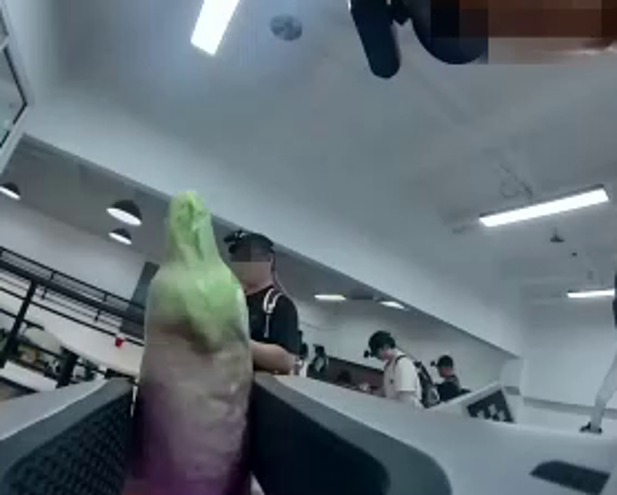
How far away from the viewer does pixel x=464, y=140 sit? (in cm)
325.9 centimeters
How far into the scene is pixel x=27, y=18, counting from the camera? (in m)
1.390 meters
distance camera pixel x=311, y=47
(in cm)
239.7 centimeters
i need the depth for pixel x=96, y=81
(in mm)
2590 millimeters
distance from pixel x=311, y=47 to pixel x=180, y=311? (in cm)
277.7 centimeters
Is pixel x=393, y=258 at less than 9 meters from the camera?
yep
